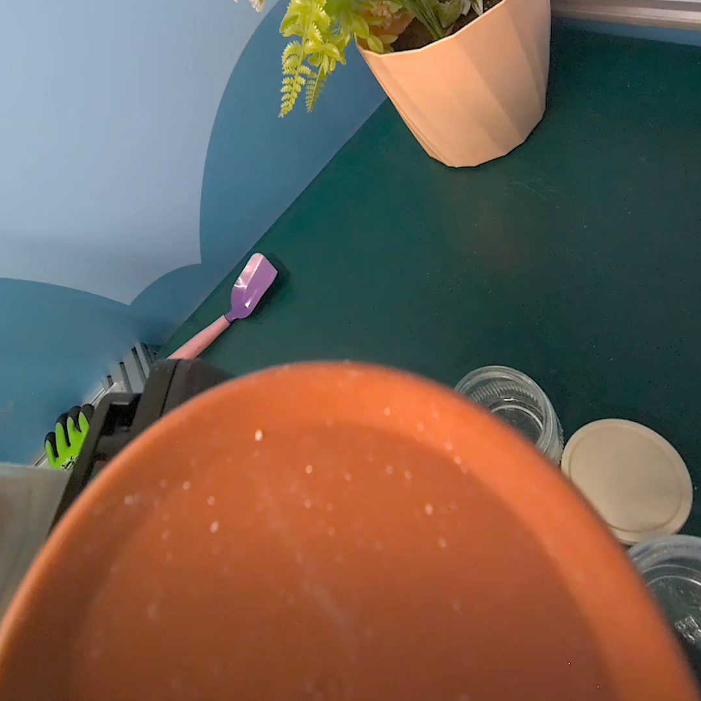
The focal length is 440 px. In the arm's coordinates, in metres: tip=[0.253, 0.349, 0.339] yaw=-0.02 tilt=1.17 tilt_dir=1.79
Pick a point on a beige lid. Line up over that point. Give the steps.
Beige lid: at (625, 467)
Going straight down, the gripper lands at: (535, 614)
Gap right in the image: about 0.087 m
Gap up in the image: about 0.082 m
Image right, in the arm's axes = (cos(yaw), sin(yaw)) = (cos(-0.02), sin(-0.02)) = (1.000, -0.020)
Image up, in the arm's axes = (-sin(yaw), cos(yaw)) = (0.020, 1.000)
Move = gap right * image right + gap up * image up = 0.087 * (1.000, -0.020) + 0.082 * (0.020, 1.000) = (0.089, 0.080) m
Target = tip + move = (0.253, 0.349) + (0.089, 0.080) = (0.342, 0.429) m
Distance to move = sqrt(0.089^2 + 0.080^2) = 0.120 m
Lined up before the move (within 0.02 m)? 0.120 >= 0.02, so no
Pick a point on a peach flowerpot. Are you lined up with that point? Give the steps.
Peach flowerpot: at (466, 89)
Going straight down, the gripper lands at: (535, 614)
Gap right in the image: about 0.062 m, after correcting for the viewing angle (in raw pixels, the point is left of the landing spot)
Gap up in the image: about 0.394 m
Image right, in the arm's axes = (cos(yaw), sin(yaw)) = (cos(-0.02), sin(-0.02)) = (1.000, -0.020)
Image up, in the arm's axes = (-sin(yaw), cos(yaw)) = (0.020, 1.000)
Move = gap right * image right + gap up * image up = 0.062 * (1.000, -0.020) + 0.394 * (0.020, 1.000) = (0.070, 0.393) m
Target = tip + move = (0.253, 0.349) + (0.070, 0.393) = (0.323, 0.742) m
Distance to move = sqrt(0.070^2 + 0.393^2) = 0.399 m
Lined up (within 0.02 m)? 0.399 >= 0.02, so no
